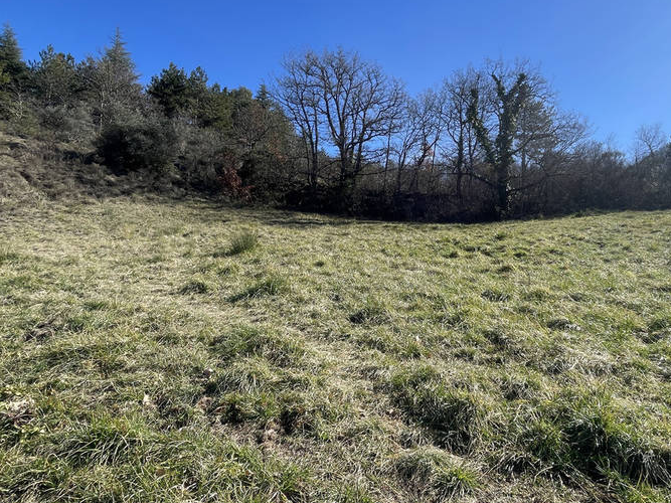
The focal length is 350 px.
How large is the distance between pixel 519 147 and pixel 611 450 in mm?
20076

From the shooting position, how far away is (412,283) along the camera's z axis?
20.9ft

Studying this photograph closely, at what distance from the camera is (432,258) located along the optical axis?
8635mm

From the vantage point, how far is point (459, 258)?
8.50 m

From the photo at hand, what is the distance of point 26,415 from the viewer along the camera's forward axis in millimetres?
3249

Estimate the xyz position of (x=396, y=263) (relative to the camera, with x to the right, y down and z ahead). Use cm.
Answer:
(162, 21, 817)

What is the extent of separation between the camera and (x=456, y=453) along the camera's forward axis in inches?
104

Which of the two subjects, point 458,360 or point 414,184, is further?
point 414,184

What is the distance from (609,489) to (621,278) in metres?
5.52

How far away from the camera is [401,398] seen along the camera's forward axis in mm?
3250

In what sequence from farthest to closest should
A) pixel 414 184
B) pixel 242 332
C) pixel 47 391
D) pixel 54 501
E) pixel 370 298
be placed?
pixel 414 184 → pixel 370 298 → pixel 242 332 → pixel 47 391 → pixel 54 501

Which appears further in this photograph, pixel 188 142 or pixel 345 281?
pixel 188 142

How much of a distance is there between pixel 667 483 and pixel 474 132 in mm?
20828

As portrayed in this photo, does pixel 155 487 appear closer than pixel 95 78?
Yes

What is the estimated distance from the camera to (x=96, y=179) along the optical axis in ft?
62.5

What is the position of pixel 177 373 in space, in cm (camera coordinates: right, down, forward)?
(-143, 114, 382)

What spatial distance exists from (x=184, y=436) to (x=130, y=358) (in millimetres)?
1511

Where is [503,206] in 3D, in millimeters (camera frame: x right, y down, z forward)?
(10682, -2869, 19674)

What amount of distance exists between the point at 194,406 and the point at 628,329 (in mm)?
5069

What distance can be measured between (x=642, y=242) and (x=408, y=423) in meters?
10.3

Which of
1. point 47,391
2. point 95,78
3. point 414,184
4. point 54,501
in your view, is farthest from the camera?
point 95,78

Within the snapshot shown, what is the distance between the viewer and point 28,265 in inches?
300

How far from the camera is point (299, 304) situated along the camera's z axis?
561 centimetres
